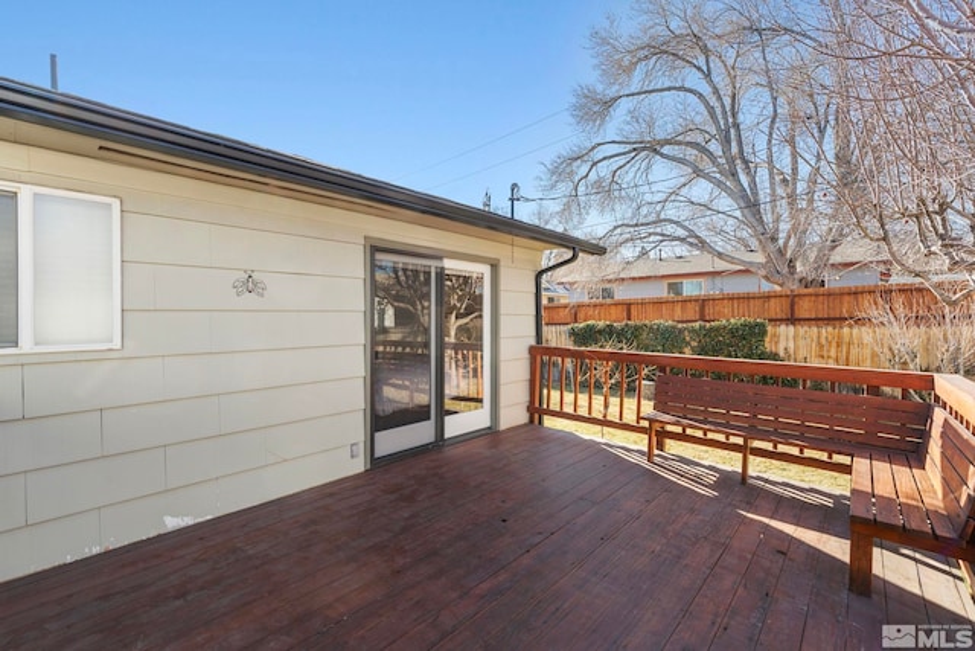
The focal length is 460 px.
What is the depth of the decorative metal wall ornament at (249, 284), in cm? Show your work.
Endpoints: (232, 286), (267, 286)
Physical size ≈ 23.9 cm
Size in pixels = 267 − 232 = 35 px
Distance from the camera = focal length × physical size ÷ size in pixels = 460 × 23.9 ÷ 35 = 314.1 cm
